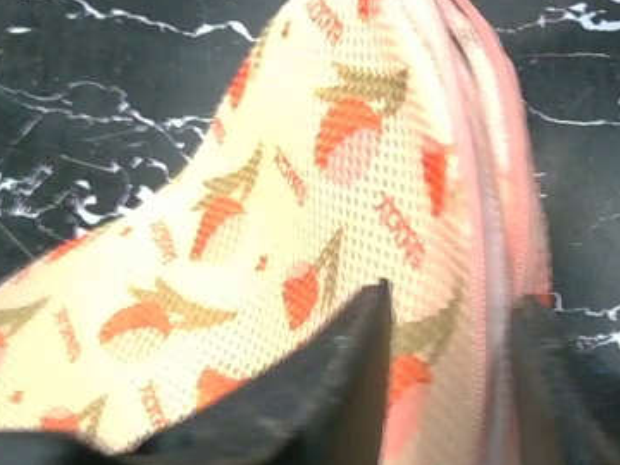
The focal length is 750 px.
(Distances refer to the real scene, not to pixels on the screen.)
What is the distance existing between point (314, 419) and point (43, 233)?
0.29 m

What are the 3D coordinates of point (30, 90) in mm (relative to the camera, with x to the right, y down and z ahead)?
(-124, -65, 369)

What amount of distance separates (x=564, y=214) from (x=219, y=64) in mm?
164

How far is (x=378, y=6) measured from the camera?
0.18m

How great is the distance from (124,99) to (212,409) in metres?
0.28

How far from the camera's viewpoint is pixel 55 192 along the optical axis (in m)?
0.35

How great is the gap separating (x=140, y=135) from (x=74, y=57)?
0.172 ft

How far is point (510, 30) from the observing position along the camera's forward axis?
0.30 meters

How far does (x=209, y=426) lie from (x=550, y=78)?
0.24 metres

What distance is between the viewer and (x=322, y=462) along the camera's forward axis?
8.1 centimetres

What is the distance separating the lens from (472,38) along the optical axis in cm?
16.8

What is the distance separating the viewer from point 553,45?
0.949 ft

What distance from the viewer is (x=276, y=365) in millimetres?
106

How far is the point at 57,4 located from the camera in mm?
372

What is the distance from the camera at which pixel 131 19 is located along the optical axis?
357mm

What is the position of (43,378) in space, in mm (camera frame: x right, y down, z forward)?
(-90, 50, 282)

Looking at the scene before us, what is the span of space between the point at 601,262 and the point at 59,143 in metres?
0.24

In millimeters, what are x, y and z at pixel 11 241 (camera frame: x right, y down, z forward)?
(-128, 4, 359)
